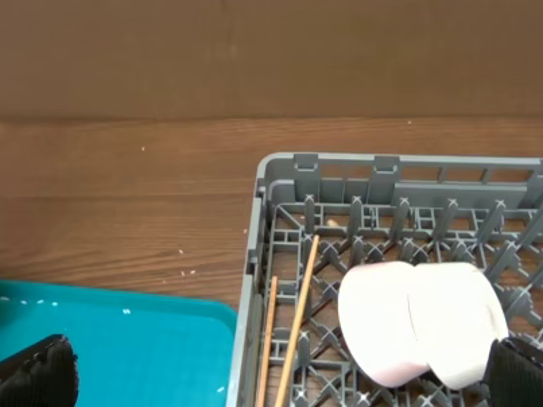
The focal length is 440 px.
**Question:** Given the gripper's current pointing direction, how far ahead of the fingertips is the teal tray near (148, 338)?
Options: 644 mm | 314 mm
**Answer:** 314 mm

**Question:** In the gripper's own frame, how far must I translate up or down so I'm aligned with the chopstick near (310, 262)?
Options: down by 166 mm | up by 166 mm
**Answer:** down by 166 mm

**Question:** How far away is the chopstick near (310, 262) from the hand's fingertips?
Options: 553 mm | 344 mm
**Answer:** 344 mm

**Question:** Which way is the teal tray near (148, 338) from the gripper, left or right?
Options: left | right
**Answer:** left

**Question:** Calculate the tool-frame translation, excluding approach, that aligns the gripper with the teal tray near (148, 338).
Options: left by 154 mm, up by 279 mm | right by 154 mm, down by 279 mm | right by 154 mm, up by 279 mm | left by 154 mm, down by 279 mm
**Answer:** left by 154 mm, down by 279 mm

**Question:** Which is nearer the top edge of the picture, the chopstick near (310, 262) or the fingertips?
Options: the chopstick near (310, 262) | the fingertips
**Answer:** the chopstick near (310, 262)

